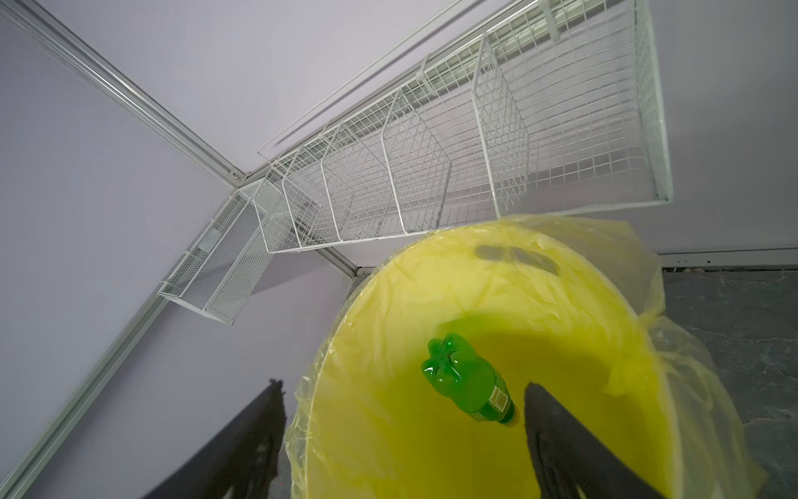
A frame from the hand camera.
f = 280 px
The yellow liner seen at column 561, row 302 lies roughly 225 mm from the fingertips.
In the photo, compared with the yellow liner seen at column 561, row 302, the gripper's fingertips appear lower.
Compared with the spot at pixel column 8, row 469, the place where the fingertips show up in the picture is higher.
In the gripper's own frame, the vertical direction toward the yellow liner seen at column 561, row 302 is down.
